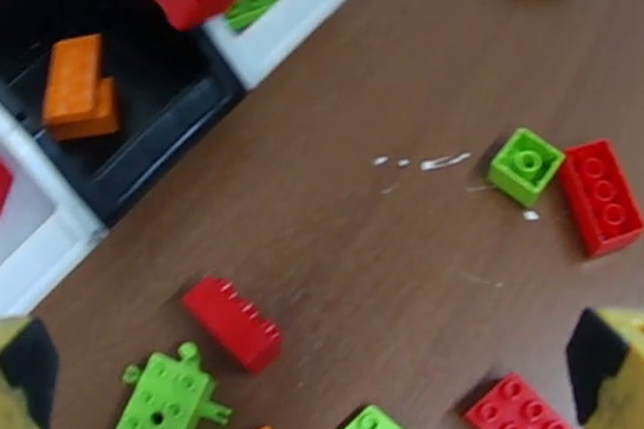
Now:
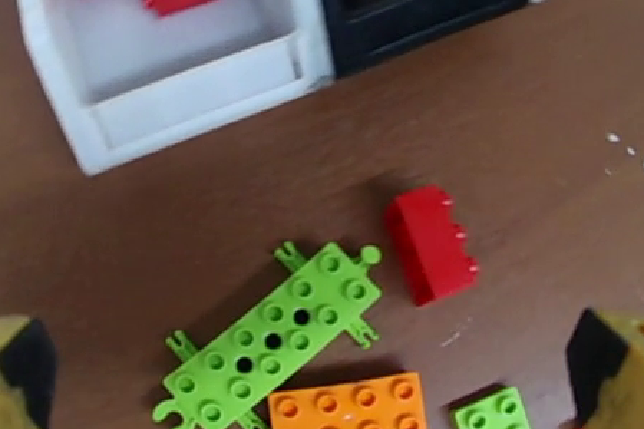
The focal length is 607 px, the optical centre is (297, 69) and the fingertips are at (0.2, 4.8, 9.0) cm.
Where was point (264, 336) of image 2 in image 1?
out of view
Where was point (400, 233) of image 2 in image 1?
[204, 325]
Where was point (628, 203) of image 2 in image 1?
[419, 206]
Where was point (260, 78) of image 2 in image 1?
[50, 253]
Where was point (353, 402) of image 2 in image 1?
out of view
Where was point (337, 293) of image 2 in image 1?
[172, 389]
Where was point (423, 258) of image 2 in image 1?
[223, 338]
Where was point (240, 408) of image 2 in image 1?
out of view
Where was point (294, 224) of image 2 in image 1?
[132, 351]
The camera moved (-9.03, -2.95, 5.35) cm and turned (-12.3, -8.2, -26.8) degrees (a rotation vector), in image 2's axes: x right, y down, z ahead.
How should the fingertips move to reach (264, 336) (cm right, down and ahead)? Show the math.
In image 1: out of view, so can't triangulate
Depth: about 23.3 cm
Right of the camera: about -1.4 cm
Down from the camera: about 11.1 cm
Offset = (right, down, depth) - fingertips = (-1.4, 11.1, 23.3) - (0.2, 4.8, 9.0) = (-1.6, 6.3, 14.3) cm
Would the fingertips close on that exact spot? no
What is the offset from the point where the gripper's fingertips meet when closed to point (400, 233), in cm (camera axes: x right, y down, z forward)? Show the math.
In image 1: (204, 325)
Lens distortion: too large to triangulate
Depth: about 25.5 cm
Right of the camera: about 4.5 cm
Down from the camera: about 7.1 cm
Offset = (right, down, depth) - fingertips = (4.5, 7.1, 25.5) - (0.2, 4.8, 9.0) = (4.3, 2.3, 16.5) cm
Would the fingertips close on that exact spot? no
